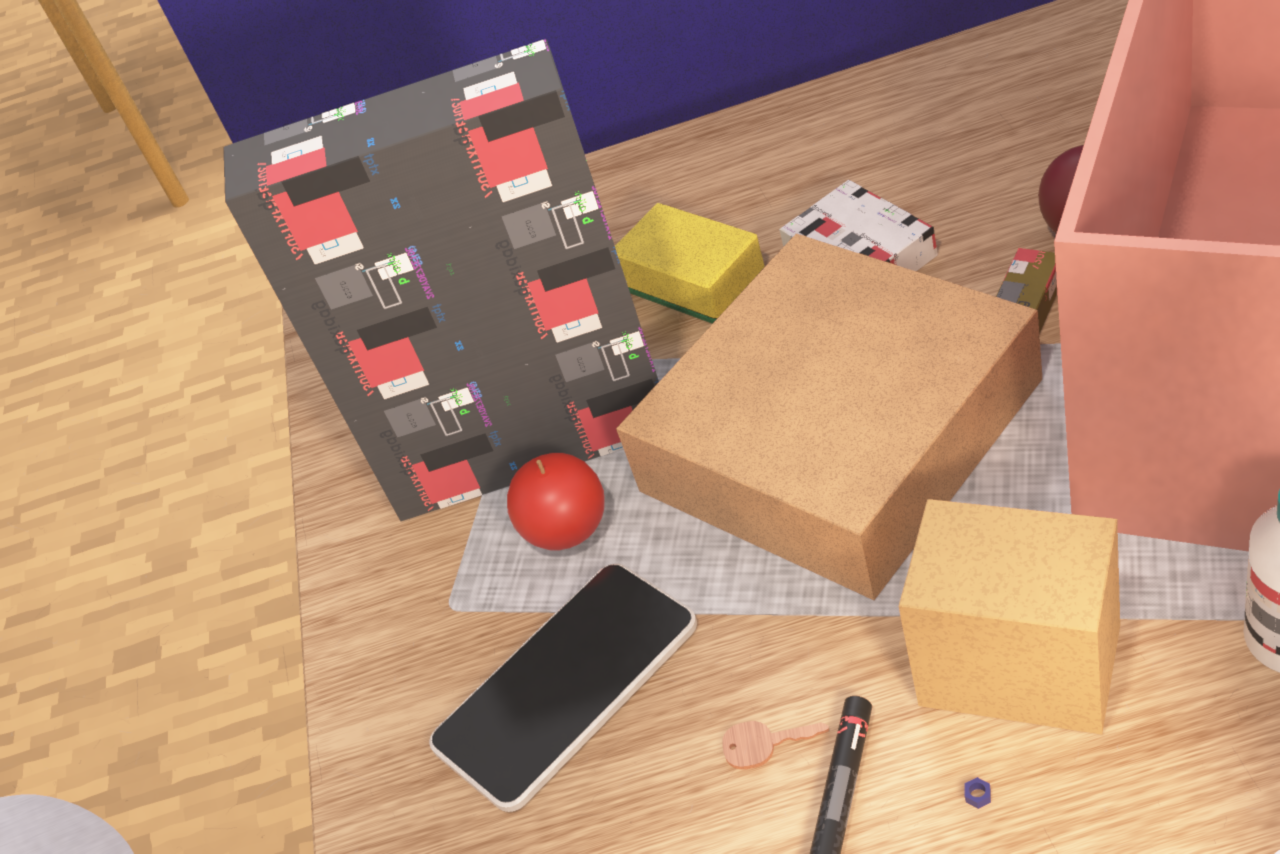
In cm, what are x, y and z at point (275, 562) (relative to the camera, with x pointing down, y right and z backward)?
(16.4, -44.1, -188.8)

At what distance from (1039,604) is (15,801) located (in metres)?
0.469

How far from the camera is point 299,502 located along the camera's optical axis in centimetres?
107.4

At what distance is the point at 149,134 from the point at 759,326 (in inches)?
65.15

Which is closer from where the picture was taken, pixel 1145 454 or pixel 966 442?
pixel 1145 454

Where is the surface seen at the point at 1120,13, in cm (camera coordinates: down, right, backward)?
(-32.5, 37.8, -122.7)

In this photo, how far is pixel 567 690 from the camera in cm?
90.2

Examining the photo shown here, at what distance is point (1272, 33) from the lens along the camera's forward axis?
3.482ft

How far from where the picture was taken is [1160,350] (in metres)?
0.779

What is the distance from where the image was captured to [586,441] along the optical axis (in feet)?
3.350

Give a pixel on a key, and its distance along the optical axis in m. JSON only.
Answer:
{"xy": [761, 742], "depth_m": 0.855}

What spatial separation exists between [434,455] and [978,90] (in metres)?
0.522

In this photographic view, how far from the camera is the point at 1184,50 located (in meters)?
1.055

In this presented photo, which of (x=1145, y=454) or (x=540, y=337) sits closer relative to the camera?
(x=1145, y=454)

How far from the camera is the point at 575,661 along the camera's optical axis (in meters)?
0.915

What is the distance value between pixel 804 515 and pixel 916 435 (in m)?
0.081

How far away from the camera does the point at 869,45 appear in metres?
1.348

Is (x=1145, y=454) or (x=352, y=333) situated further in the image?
(x=352, y=333)
